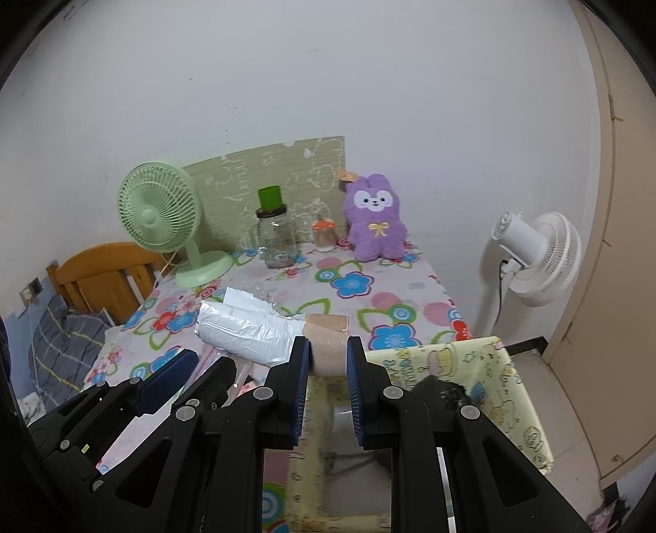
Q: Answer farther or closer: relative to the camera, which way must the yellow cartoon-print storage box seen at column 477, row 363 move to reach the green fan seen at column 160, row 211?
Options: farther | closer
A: farther
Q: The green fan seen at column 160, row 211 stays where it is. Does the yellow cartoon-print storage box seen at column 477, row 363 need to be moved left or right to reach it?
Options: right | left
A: left
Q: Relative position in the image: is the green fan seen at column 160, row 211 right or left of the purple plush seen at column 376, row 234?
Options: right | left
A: left
